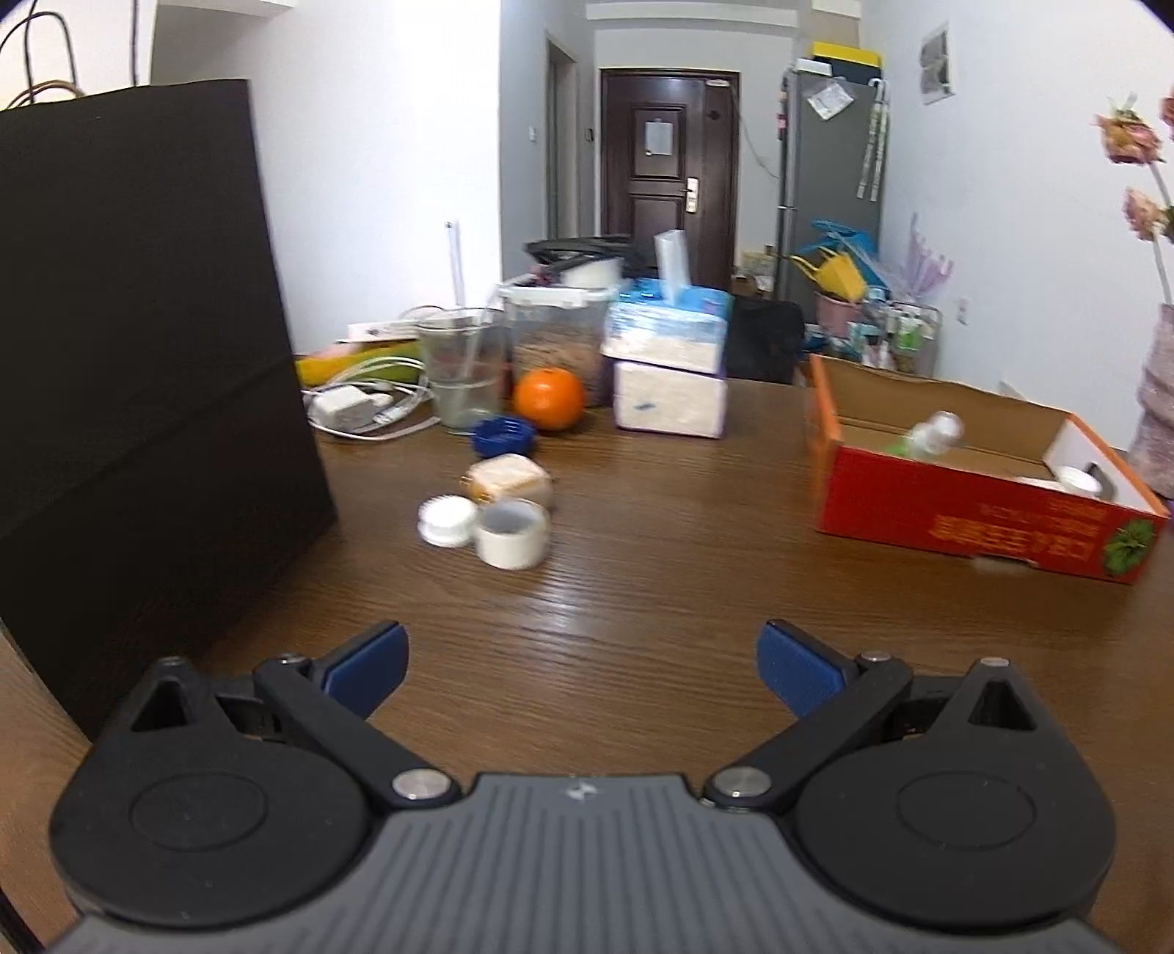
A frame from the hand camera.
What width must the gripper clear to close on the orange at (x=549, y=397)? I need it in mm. It measures about 69 mm.
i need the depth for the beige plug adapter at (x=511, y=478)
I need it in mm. The beige plug adapter at (x=511, y=478) sits about 377 mm away.
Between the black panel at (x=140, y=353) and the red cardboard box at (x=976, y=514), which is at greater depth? Looks like the red cardboard box.
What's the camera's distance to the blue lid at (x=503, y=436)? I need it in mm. 488 mm from the camera.
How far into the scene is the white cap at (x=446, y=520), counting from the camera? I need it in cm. Approximately 36.2 cm.
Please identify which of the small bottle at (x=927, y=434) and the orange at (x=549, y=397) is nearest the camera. The small bottle is the nearer one.
